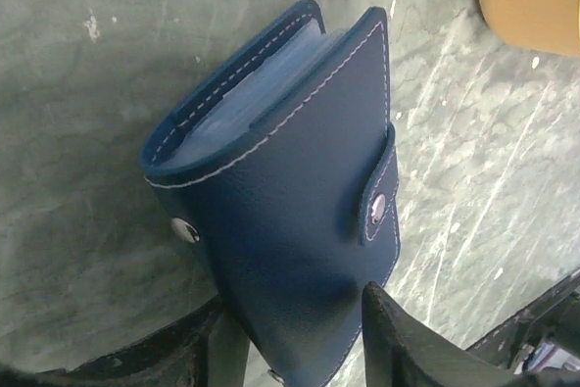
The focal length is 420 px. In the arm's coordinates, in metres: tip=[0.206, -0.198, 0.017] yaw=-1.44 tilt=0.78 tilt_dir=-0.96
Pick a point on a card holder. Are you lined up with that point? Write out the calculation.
Card holder: pixel (280, 206)
Where the gripper would land, going straight down: (306, 285)
Offset right in the image: about -0.022 m
Offset up in the image: about 0.047 m
Image right, in the arm's axes = (cos(yaw), sin(yaw)) = (cos(-1.44), sin(-1.44)) = (0.130, -0.991)
Image up, in the arm's axes = (-sin(yaw), cos(yaw)) = (0.991, 0.130)
Move = offset right * image right + offset up * image up = -0.022 * (0.130, -0.991) + 0.047 * (0.991, 0.130) = (0.044, 0.028) m
New position = tip + move = (0.206, -0.198) + (0.044, 0.028) = (0.250, -0.170) m
Length of the move = sqrt(0.044^2 + 0.028^2) = 0.052 m
Lined up (within 0.02 m)? 0.052 >= 0.02, so no
